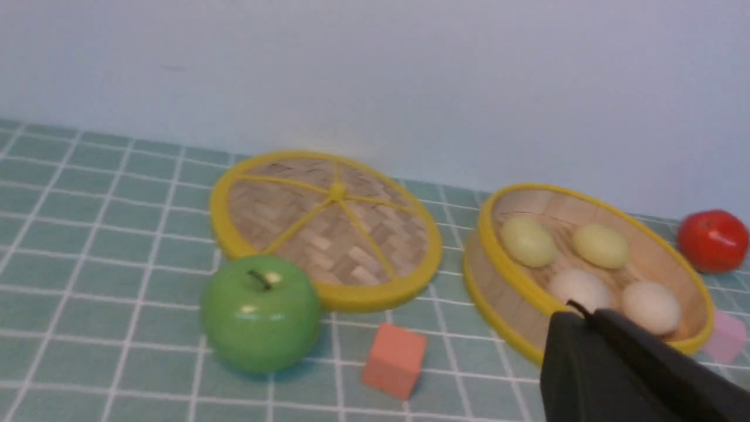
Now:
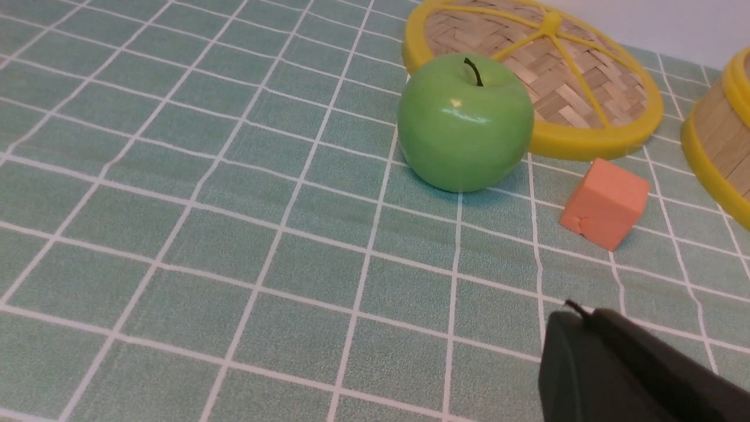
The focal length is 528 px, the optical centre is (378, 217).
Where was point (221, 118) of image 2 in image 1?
[26, 337]
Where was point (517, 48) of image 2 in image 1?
[311, 218]
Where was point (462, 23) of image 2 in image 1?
[265, 193]
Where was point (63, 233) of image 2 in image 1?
out of view
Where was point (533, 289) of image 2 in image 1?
out of view
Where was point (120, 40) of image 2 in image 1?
out of view
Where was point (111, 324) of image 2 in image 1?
out of view
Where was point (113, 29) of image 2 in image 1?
out of view
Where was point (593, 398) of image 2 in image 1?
on the gripper
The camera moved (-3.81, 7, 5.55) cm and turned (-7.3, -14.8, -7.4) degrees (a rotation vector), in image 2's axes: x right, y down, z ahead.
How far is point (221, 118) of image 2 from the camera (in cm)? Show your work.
In image 1: (26, 337)
Lens distortion: small
Without the rotation = (26, 337) rotated by (7.3, 14.8, 7.4) degrees = (194, 226)
Parallax in y = 226 - 118 = 108 px
Pixels from centre = 226 - 217 = 9 px
Depth = (focal length * move down - pixels from centre * move ahead) / parallax = (528 * 7 - 9 * 5.55) / 108 = (3696 - 49.95) / 108 = 3646.05 / 108 = 33.8 cm
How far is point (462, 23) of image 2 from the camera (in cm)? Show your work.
In image 1: (265, 193)
Lens distortion: small
Without the rotation = (265, 193) rotated by (7.3, 14.8, 7.4) degrees = (411, 120)
Parallax in y = 120 - 23 = 97 px
Pixels from centre = 120 - 217 = -97 px
Depth = (focal length * move down - pixels from centre * move ahead) / parallax = (528 * 7 - (-97) * 5.55) / 97 = (3696 - (-538.35)) / 97 = 4234.35 / 97 = 43.7 cm
